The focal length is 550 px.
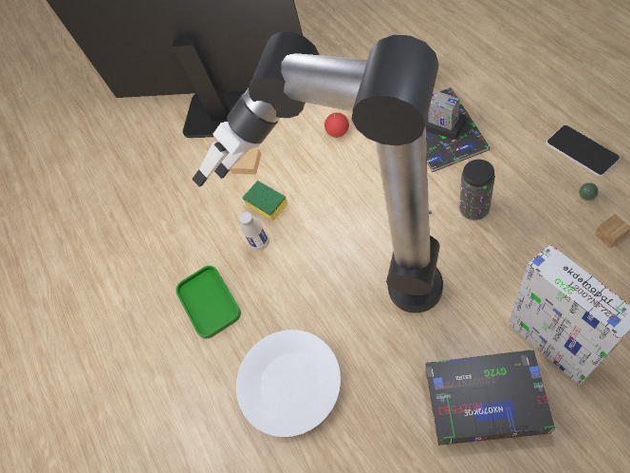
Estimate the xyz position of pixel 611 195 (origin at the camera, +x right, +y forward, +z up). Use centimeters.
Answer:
(67.5, 123.9, 9.4)

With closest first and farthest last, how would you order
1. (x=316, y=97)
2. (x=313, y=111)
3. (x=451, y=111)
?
(x=316, y=97) < (x=451, y=111) < (x=313, y=111)

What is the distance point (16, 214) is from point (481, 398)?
133.2cm

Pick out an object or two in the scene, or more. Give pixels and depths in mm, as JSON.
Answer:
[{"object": "jar", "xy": [476, 189], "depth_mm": 1161}, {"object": "box", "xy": [488, 398], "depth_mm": 1023}, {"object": "bottle", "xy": [253, 232], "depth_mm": 1276}, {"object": "block", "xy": [612, 231], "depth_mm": 1151}]

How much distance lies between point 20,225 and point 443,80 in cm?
124.1

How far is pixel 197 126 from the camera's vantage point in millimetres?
1580

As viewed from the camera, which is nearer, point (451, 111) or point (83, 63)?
point (451, 111)

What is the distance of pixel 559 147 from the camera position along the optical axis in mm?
1317

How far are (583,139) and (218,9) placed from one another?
0.914 m

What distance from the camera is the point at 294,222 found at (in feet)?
4.490

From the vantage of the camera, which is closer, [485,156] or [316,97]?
[316,97]

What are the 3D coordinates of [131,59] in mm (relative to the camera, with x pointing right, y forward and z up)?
(-478, 1441, 461)

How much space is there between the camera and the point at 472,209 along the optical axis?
1.232 m

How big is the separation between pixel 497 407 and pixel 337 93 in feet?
2.158

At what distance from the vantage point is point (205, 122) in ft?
5.188

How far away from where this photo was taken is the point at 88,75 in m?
1.801

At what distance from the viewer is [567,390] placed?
1056 mm

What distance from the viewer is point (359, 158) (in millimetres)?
1427
